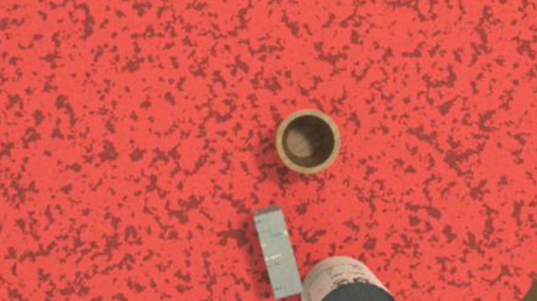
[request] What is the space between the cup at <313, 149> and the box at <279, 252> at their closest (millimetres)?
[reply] 36
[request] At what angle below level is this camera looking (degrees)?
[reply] 88
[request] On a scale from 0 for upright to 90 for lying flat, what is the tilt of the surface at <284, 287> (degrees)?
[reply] 90
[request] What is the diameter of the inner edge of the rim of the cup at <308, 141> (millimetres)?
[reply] 46
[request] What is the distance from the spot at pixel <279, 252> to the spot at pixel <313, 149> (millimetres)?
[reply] 105
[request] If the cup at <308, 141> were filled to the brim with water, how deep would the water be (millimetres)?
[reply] 55
